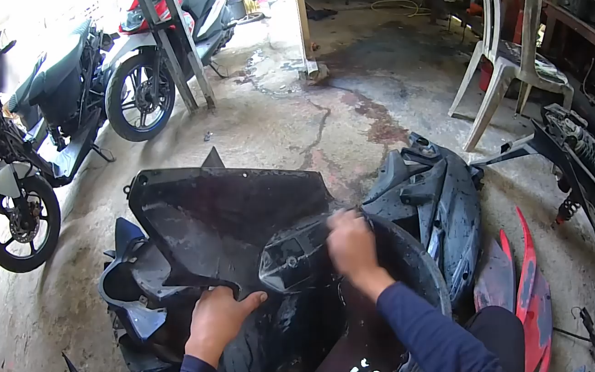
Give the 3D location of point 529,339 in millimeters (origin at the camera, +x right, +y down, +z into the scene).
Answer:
(623, 375, 466)

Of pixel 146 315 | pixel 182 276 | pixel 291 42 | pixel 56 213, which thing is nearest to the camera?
pixel 182 276

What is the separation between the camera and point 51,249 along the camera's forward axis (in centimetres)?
99.1

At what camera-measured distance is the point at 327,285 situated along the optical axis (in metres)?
0.566

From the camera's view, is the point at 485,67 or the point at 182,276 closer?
the point at 182,276

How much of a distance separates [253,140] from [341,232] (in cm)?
82.6

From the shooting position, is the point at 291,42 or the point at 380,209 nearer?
the point at 380,209

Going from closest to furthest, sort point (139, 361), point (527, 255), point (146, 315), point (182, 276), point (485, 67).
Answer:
point (182, 276), point (146, 315), point (139, 361), point (527, 255), point (485, 67)

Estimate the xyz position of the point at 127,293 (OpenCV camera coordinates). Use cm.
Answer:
(-44.3, 25.9, 58.9)

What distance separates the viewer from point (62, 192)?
4.324ft

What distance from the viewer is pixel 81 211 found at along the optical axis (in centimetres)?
115.9

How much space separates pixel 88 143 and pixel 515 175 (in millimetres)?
2136

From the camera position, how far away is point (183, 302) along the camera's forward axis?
0.537 metres

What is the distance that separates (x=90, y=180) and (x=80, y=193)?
10.0 cm

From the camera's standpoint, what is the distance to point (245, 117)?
1.350 metres

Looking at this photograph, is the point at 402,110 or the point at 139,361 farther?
the point at 402,110

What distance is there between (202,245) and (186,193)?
3.46 inches

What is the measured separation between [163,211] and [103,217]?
1007 mm

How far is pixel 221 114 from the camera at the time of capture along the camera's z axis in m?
1.354

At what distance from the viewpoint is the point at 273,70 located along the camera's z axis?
68.58 inches

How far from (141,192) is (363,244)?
14.62 inches

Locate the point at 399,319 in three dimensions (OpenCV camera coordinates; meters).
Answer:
(0.151, 0.190, 0.358)

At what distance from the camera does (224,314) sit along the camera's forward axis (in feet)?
1.114
